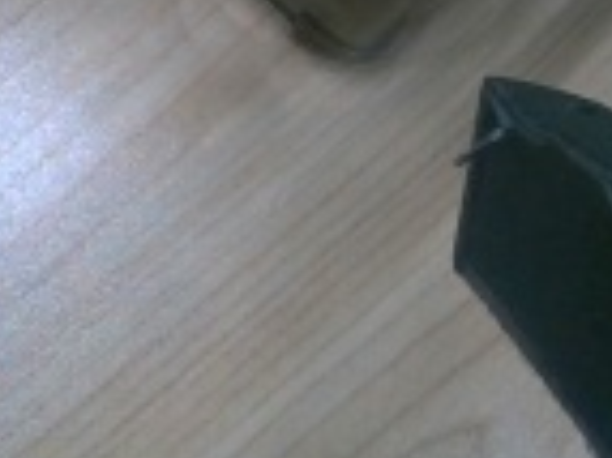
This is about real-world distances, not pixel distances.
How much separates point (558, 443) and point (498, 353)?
0.01 metres

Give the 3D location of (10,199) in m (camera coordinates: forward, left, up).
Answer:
(0.123, 0.040, 0.004)

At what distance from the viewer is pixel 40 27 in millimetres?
132

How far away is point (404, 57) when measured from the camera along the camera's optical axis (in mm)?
154

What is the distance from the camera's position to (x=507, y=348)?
143 mm

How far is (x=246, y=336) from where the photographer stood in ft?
0.42

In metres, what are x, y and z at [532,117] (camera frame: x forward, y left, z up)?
(0.097, -0.021, 0.011)

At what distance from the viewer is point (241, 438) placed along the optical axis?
0.12 m

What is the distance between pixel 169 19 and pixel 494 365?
69 mm

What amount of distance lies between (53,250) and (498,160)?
58 mm

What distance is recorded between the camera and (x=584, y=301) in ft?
0.30

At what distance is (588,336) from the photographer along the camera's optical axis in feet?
0.30

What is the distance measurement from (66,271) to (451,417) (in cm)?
5.6

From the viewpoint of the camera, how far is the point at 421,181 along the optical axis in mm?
147

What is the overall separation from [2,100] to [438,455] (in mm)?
77

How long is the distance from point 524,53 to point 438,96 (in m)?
0.02

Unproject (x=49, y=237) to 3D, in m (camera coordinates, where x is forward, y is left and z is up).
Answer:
(0.123, 0.035, -0.001)

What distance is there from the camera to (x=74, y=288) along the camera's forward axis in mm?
123
